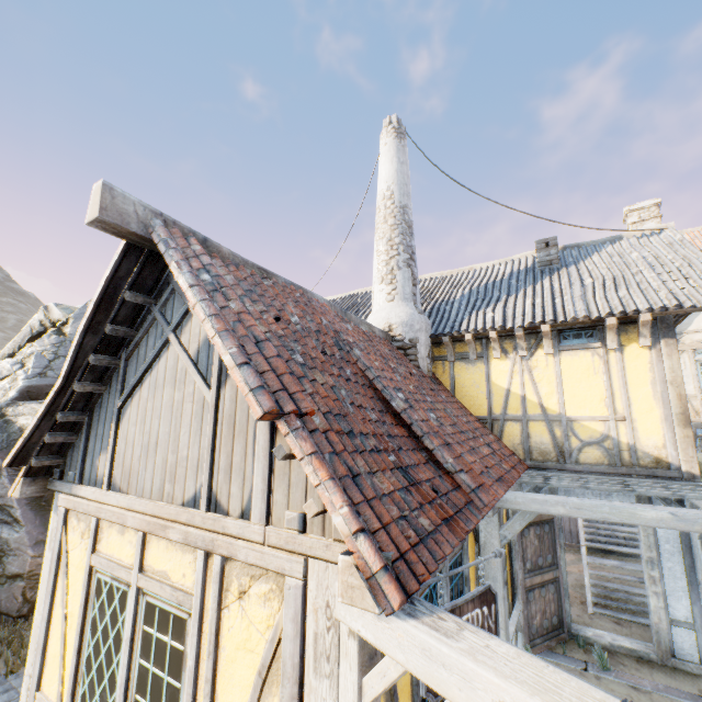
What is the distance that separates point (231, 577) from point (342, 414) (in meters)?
1.48

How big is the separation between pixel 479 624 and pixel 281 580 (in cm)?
150

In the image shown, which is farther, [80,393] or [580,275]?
[580,275]

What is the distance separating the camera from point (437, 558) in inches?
92.3

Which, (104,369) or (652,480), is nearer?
(104,369)

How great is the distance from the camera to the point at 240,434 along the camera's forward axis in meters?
2.83

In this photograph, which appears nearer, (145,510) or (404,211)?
(145,510)

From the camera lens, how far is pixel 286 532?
237cm

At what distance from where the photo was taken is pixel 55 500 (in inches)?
166

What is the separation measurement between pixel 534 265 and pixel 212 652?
10684 mm

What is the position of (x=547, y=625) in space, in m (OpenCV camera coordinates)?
(3.52, 4.91, 6.27)

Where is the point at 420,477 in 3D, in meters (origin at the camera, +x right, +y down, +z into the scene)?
(0.67, 1.21, 3.37)

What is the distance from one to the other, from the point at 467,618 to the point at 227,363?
247 centimetres

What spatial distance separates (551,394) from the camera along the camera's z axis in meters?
7.28

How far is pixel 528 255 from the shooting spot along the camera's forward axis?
35.1 feet

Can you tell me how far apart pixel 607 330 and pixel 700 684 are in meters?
5.65

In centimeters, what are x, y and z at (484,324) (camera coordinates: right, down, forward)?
(295, -60, 778)

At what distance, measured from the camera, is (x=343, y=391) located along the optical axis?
11.8 feet

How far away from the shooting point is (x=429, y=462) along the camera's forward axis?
3904 mm

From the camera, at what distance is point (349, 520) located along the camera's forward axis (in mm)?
1983

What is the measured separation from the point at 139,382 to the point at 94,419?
97 centimetres

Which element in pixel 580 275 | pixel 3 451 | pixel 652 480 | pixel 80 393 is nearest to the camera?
pixel 80 393

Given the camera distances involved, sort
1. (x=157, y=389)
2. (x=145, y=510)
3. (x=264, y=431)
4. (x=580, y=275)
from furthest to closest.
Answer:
1. (x=580, y=275)
2. (x=157, y=389)
3. (x=145, y=510)
4. (x=264, y=431)
